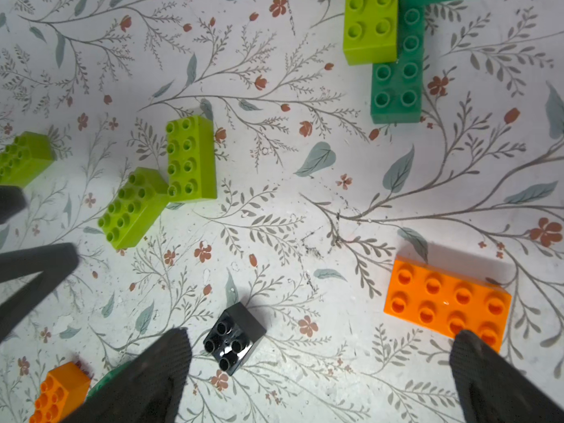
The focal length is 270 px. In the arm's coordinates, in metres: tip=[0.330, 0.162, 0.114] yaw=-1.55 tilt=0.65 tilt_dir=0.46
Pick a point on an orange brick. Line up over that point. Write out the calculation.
Orange brick: at (448, 301)
Spot straight below the gripper: (367, 286)
Error right in the image ≈ 0.049 m
Error up in the image ≈ -0.001 m
Image right, in the arm's axes = (cos(yaw), sin(yaw)) = (cos(-1.55), sin(-1.55)) = (0.021, -1.000)
Image up, in the arm's axes = (-sin(yaw), cos(yaw)) = (1.000, 0.021)
Move = error right × image right + error up × image up = 0.049 × (0.021, -1.000) + (-0.001) × (1.000, 0.021) = (0.000, -0.049) m
Goal = tip + move = (0.330, 0.162) + (0.000, -0.049) = (0.330, 0.113) m
Distance to move = √(0.000² + (-0.049)²) = 0.049 m
Lined up before the move (within 0.02 m)? 0.049 ≥ 0.02, so no
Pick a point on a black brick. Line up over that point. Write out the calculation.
Black brick: at (234, 338)
Spot straight below the gripper: (367, 286)
Error right in the image ≈ -0.096 m
Error up in the image ≈ -0.038 m
Image right, in the arm's axes = (cos(yaw), sin(yaw)) = (cos(-1.55), sin(-1.55)) = (0.021, -1.000)
Image up, in the arm's axes = (-sin(yaw), cos(yaw)) = (1.000, 0.021)
Move = error right × image right + error up × image up = -0.096 × (0.021, -1.000) + (-0.038) × (1.000, 0.021) = (-0.040, 0.095) m
Goal = tip + move = (0.330, 0.162) + (-0.040, 0.095) = (0.290, 0.257) m
Distance to move = √((-0.040)² + 0.095²) = 0.103 m
Lined up before the move (within 0.02 m)? 0.103 ≥ 0.02, so no
